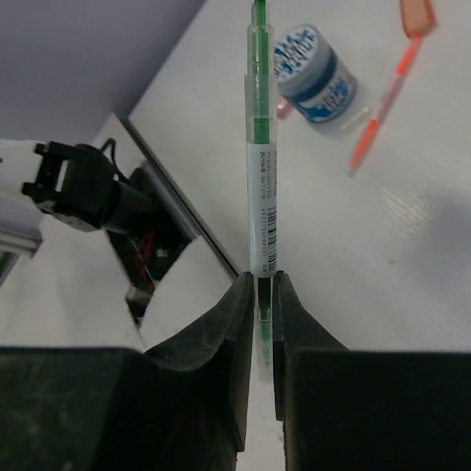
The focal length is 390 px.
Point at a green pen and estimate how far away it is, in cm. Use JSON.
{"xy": [261, 90], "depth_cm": 11.6}
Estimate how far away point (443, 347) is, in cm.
26.4
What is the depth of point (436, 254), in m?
0.287
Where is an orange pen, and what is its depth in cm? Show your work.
Position in the image: (379, 117)
Endpoints: (349, 173), (420, 35)
Size in the image = sqrt((420 - 349)^2 + (173 - 35)^2) = 155 px
Actual size: about 14.4 cm
Depth = focal length * actual size / size in the image = 390 * 14.4 / 155 = 36.2 cm
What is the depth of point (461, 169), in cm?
29.5
